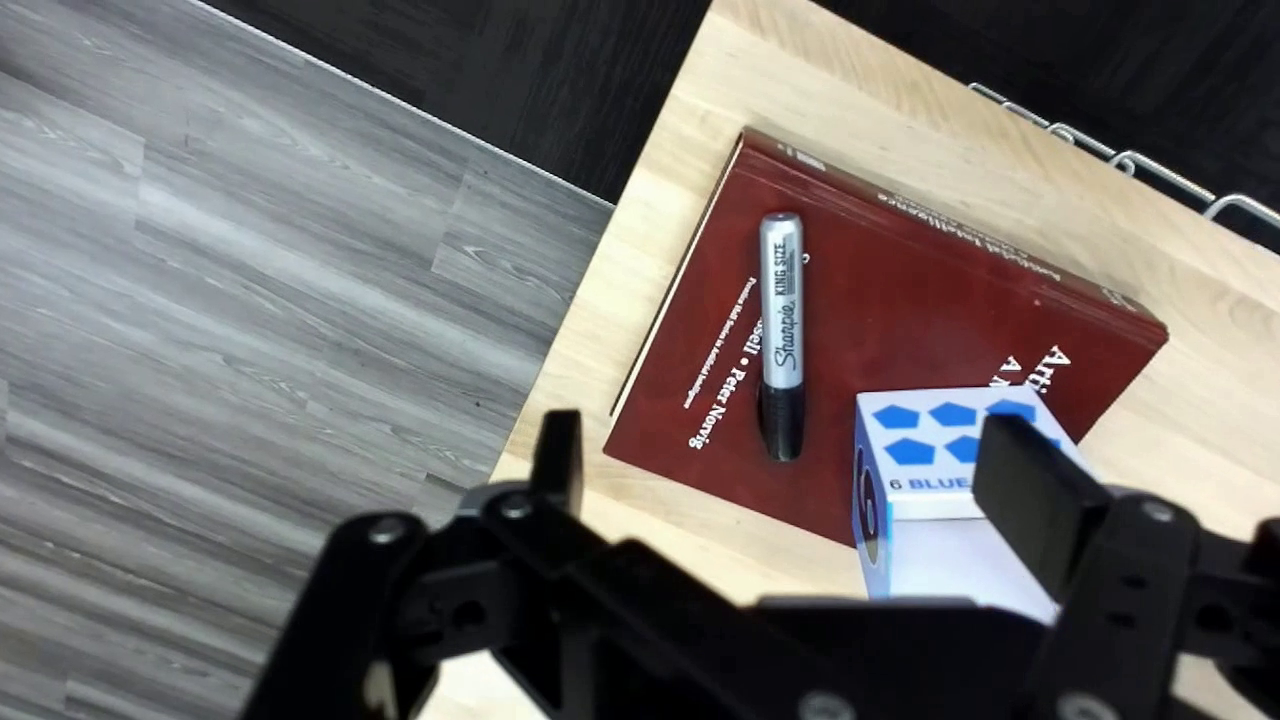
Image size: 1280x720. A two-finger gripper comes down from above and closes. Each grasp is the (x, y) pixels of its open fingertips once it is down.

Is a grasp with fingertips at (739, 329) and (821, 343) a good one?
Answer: Yes

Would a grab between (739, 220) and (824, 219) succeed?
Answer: No

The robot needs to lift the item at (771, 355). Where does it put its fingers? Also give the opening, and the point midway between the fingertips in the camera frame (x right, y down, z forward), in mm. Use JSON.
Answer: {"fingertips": [[740, 339], [819, 337]], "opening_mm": 41, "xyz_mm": [72, -12, 389]}

